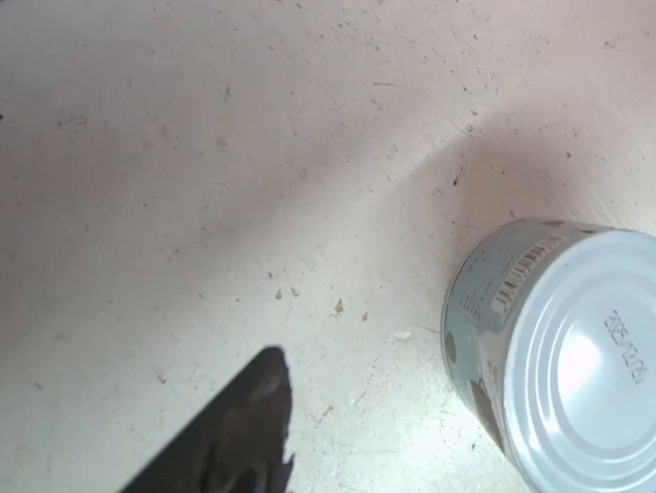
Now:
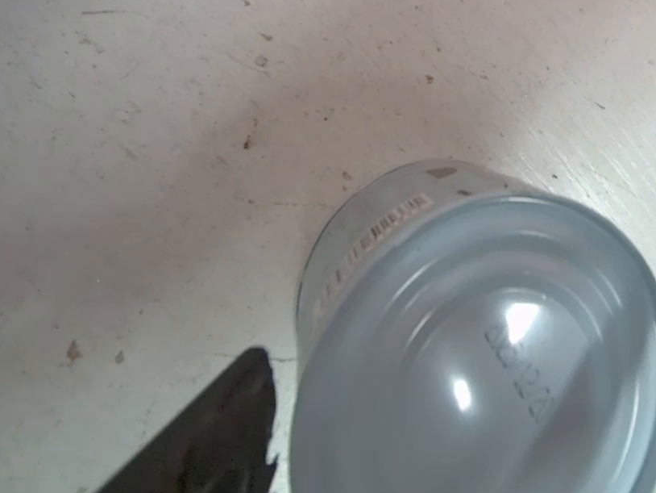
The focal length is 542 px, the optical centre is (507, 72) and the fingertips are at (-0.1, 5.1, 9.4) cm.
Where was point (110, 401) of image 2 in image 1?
[355, 347]
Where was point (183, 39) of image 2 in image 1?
[426, 107]
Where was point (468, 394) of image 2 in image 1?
[597, 356]
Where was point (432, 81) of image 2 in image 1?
[570, 156]
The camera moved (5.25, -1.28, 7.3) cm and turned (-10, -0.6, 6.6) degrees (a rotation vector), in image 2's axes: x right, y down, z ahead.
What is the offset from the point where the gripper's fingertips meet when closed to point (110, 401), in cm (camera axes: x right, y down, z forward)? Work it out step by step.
Same point in image 1: (355, 347)
Lens distortion: small
Without the rotation = (355, 347) rotated by (10, 0.6, -6.6) degrees = (397, 250)
Disparity in x = 397 - 110 = 287 px
Pixels from centre = 397 - 507 = -110 px
Depth = (focal length × move right - pixels from centre × move ahead) / disparity = (542 × 5.25 - (-110) × 7.3) / 287 = (2845.5 - (-803)) / 287 = 3648.5 / 287 = 12.7 cm
Right of the camera ≈ -9.4 cm
Down from the camera ≈ 7.2 cm
Offset = (right, down, depth) - fingertips = (-9.4, 7.2, 12.7) - (-0.1, 5.1, 9.4) = (-9.3, 2.1, 3.3) cm
Between the fingers? no
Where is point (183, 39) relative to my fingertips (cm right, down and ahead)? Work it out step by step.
Same point in image 1: (426, 107)
Lens distortion: small
Without the rotation = (426, 107) rotated by (10, 0.6, -6.6) degrees = (431, 21)
Disparity in x = 431 - 183 = 248 px
Pixels from centre = 431 - 507 = -76 px
Depth = (focal length × move right - pixels from centre × move ahead) / disparity = (542 × 5.25 - (-76) × 7.3) / 248 = (2845.5 - (-554.8)) / 248 = 3400.3 / 248 = 13.7 cm
Right of the camera = (x - centre x) × depth / focal length = (183 - 507) × 13.7 / 542 = -8.2 cm
Down from the camera = (y - centre y) × depth / focal length = (39 - 72) × 13.7 / 542 = -0.8 cm
Offset = (right, down, depth) - fingertips = (-8.2, -0.8, 13.7) - (-0.1, 5.1, 9.4) = (-8.1, -5.9, 4.3) cm
Between the fingers? no
